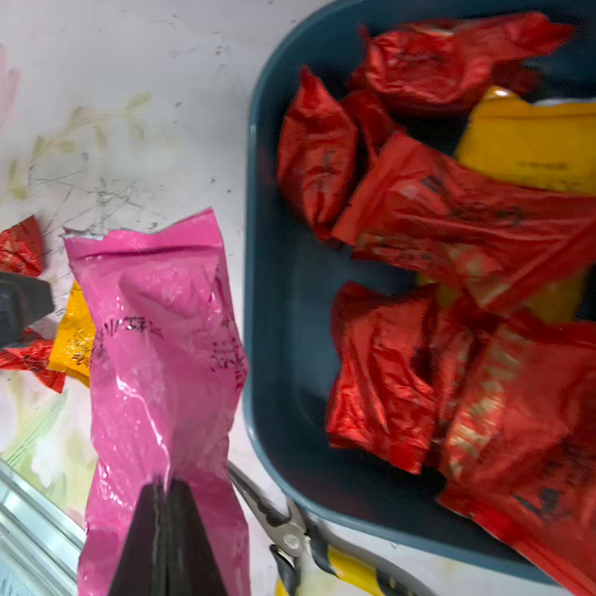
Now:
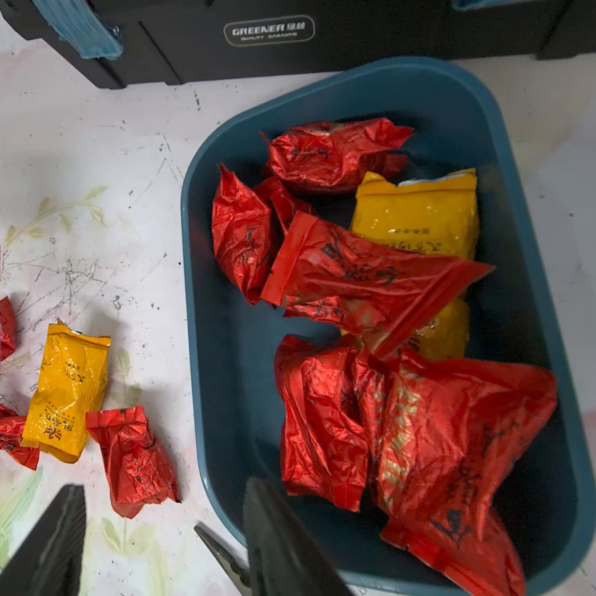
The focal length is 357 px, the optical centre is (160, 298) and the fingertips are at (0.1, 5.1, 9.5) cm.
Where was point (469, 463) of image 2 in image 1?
[580, 441]
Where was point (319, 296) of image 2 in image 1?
[407, 237]
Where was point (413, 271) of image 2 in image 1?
[550, 213]
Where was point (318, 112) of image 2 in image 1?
[436, 5]
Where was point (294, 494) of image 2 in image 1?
[336, 446]
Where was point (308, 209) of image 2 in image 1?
[404, 132]
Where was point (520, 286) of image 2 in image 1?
out of view
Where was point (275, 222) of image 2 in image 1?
[360, 146]
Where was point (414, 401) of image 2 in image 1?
[512, 366]
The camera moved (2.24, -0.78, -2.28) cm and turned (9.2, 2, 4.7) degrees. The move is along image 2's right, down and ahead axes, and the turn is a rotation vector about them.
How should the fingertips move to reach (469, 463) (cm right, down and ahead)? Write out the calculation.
Match in image 1: (580, 441)
Lens distortion: small
With the camera's turn undone = (580, 441) rotated by (-9.2, -2, -4.7) degrees = (593, 468)
Parallax in x = 593 - 469 = 124 px
Pixels from centre = 593 - 160 = 433 px
Depth = (focal length * move right - pixels from centre * move ahead) / parallax = (357 * 2.24 - 433 * (-2.28)) / 124 = (799.68 - (-987.24)) / 124 = 1786.92 / 124 = 14.4 cm
Right of the camera ~ 12.5 cm
Down from the camera ~ 6.2 cm
From the fingertips = (right, down, depth) - fingertips = (12.5, 6.2, 14.4) - (0.1, 5.1, 9.5) = (12.4, 1.1, 4.9) cm
Between the fingers? no
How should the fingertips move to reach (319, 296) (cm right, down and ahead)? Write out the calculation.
Match in image 1: (407, 237)
Lens distortion: small
With the camera's turn undone = (407, 237) rotated by (-9.2, -2, -4.7) degrees = (381, 277)
Parallax in x = 381 - 319 = 62 px
Pixels from centre = 381 - 160 = 221 px
Depth = (focal length * move right - pixels from centre * move ahead) / parallax = (357 * 2.24 - 221 * (-2.28)) / 62 = (799.68 - (-503.88)) / 62 = 1303.56 / 62 = 21.0 cm
Right of the camera = (x - centre x) * depth / focal length = (319 - 160) * 21.0 / 357 = 9.4 cm
Down from the camera = (y - centre y) * depth / focal length = (296 - 298) * 21.0 / 357 = -0.1 cm
From the fingertips = (right, down, depth) - fingertips = (9.4, -0.1, 21.0) - (0.1, 5.1, 9.5) = (9.3, -5.2, 11.5) cm
Between the fingers? no
